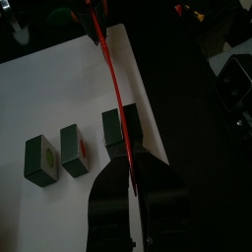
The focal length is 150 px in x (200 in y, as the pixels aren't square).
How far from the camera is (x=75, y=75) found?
254mm

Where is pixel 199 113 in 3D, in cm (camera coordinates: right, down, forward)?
(9.1, -1.2, 18.9)

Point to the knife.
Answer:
[113, 79]

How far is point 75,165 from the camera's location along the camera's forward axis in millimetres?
162

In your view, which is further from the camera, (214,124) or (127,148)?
(214,124)

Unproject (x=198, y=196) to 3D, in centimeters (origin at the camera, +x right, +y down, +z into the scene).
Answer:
(7.2, 5.3, 15.1)

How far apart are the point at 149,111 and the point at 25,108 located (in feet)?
0.641

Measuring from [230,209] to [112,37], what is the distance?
0.261 metres

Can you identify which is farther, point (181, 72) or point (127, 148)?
point (181, 72)

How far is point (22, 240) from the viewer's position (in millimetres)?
159

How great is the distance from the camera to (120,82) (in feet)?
0.759

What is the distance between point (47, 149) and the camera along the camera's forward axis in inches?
6.94

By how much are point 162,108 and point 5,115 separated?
24.4 cm

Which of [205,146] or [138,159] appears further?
[205,146]

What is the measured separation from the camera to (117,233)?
6.9cm

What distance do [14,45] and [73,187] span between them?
11.68 inches

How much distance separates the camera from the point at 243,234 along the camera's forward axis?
0.133 meters

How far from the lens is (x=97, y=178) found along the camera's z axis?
8.5 cm
